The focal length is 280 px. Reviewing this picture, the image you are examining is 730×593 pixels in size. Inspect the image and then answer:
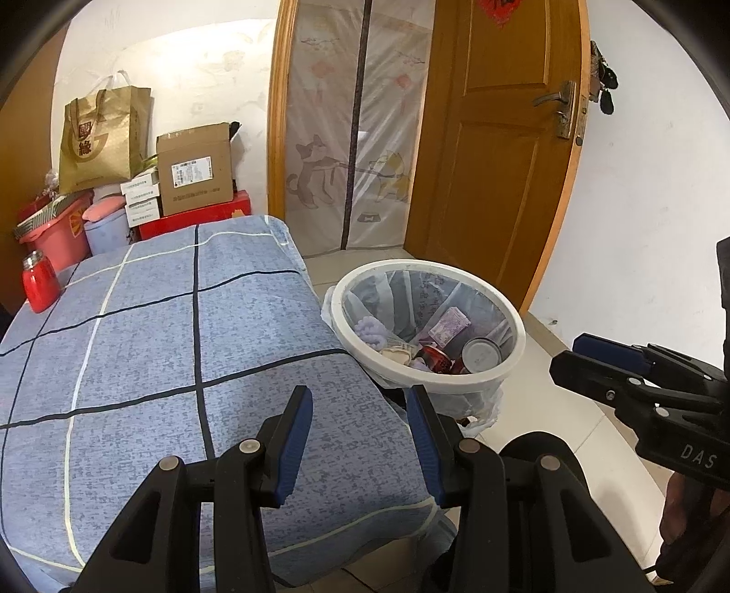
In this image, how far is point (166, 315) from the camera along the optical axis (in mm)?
279

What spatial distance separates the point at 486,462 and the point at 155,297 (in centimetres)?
40.0

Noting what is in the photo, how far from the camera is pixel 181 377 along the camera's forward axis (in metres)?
0.21

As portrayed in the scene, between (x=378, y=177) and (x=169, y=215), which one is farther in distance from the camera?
(x=378, y=177)

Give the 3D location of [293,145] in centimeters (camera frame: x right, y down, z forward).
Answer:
(-32.2, -81.3, 110.5)

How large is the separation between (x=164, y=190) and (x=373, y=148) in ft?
3.42

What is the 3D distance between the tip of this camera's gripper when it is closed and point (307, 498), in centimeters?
9.1

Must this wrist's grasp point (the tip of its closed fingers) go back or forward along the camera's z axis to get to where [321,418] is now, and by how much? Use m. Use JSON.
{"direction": "forward", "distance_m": 0.071}

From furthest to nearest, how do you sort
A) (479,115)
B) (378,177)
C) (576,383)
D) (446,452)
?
(378,177)
(479,115)
(576,383)
(446,452)

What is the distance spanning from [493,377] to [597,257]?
97.8cm

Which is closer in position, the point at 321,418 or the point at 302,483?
the point at 302,483

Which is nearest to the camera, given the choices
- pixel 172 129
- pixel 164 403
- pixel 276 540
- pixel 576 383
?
pixel 576 383

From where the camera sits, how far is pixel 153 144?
636 mm

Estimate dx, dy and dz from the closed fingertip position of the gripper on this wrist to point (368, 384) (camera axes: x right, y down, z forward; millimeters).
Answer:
(6, 23, 112)

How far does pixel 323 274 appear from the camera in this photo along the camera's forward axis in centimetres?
140.1

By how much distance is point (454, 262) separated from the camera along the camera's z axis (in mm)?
1177

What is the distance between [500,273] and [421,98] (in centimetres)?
110.5

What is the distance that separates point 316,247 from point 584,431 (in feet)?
5.17

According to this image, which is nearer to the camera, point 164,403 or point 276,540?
point 276,540

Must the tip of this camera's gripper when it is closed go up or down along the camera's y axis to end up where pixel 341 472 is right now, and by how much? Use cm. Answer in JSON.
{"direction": "down", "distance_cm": 7.0}

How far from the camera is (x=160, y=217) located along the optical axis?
0.68 m

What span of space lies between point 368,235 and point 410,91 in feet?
2.95

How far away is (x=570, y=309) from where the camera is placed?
94.2cm

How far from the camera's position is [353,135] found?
1185 mm

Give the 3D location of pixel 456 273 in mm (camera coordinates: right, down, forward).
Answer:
(145, -70, 414)

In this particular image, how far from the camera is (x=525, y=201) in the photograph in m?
0.68

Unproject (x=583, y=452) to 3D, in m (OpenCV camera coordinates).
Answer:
(0.783, 0.472, 0.672)
